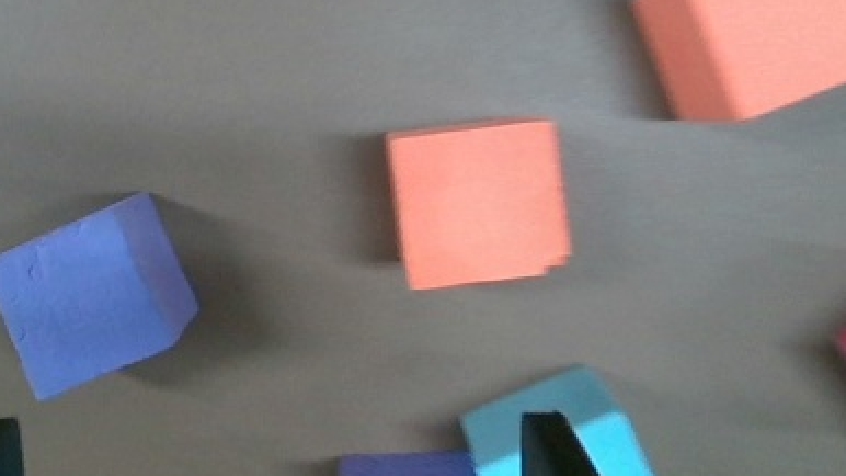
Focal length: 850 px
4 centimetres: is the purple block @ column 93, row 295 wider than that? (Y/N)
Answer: Y
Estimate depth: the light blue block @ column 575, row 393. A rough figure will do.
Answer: About 36 centimetres from the camera.
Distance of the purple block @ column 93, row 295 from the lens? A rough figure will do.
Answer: That's 33 centimetres.
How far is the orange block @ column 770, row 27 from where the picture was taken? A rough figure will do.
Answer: 32 centimetres.
